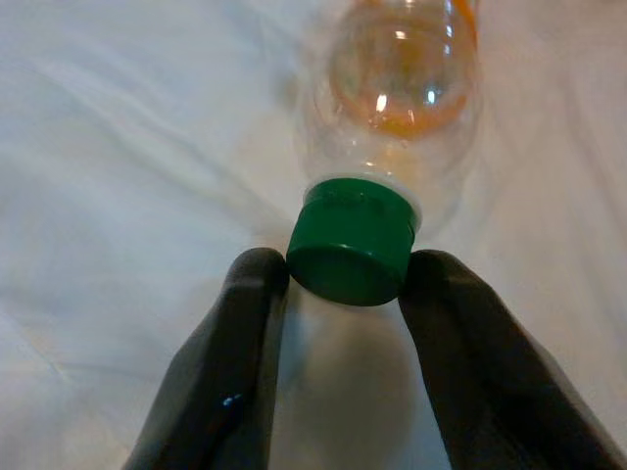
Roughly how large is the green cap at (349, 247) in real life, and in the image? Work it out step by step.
Physical size: about 3.2 cm
Opposite edges: (336, 301), (367, 180)
Apparent size = sqrt((367 - 336)^2 + (301 - 180)^2) = 125 px
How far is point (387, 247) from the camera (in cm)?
8.9
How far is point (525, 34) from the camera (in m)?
0.17
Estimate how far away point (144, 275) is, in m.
0.12
